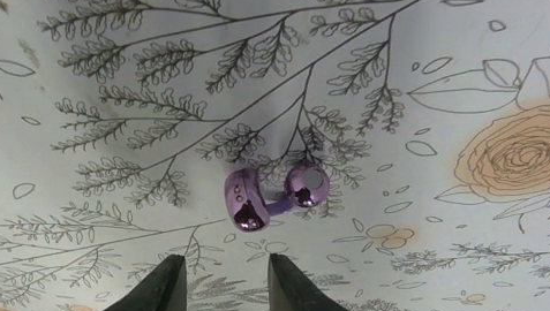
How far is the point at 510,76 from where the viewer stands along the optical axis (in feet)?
0.402

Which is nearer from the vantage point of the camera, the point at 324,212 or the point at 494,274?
the point at 324,212

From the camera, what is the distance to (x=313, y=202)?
0.141 metres

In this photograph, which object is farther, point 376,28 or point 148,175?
point 148,175

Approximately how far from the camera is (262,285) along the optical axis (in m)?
0.202

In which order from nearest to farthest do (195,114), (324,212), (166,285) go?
(166,285)
(195,114)
(324,212)

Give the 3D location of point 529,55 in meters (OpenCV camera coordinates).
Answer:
(0.056, -0.022, 0.118)

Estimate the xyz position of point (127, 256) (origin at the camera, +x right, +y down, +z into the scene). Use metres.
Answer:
(-0.056, 0.038, 0.183)

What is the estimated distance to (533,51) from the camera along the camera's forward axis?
118 mm

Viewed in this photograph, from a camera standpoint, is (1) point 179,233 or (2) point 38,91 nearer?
(2) point 38,91

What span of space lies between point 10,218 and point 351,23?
12.8 cm

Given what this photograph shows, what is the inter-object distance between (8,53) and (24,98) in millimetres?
14

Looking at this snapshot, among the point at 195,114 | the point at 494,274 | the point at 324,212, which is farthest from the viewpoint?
the point at 494,274

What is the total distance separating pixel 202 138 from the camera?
13.6 centimetres

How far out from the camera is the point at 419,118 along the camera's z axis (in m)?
0.132

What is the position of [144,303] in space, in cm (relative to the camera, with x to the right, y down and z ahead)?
(-2.6, 3.0, 9.7)

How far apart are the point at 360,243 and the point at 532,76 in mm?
80

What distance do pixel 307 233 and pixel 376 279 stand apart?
46mm

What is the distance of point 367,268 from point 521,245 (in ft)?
0.177

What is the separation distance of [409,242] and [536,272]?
0.188 feet

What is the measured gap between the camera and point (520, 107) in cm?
13.0

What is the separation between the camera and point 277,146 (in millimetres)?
139

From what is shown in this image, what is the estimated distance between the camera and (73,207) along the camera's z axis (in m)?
0.158
